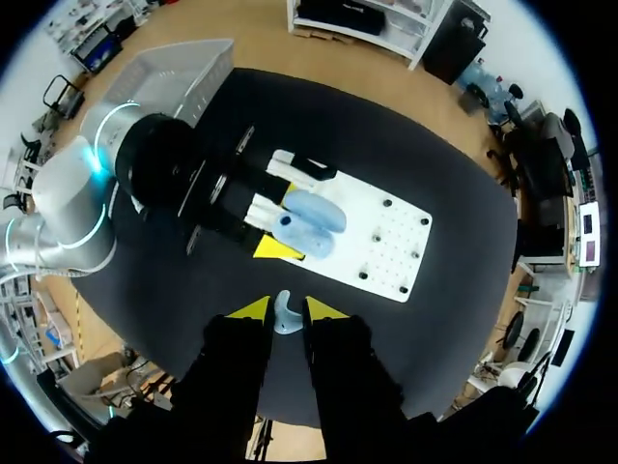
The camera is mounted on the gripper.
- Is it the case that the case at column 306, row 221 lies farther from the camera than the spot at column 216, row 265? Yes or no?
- No.
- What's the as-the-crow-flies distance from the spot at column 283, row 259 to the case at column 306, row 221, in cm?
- 16.6 cm.
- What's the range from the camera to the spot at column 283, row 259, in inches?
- 12.0 in.
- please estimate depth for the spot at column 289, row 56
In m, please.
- 1.174 m.
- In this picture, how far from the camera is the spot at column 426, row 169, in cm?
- 32.2 cm.
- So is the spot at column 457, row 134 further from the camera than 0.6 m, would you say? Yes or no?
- Yes.
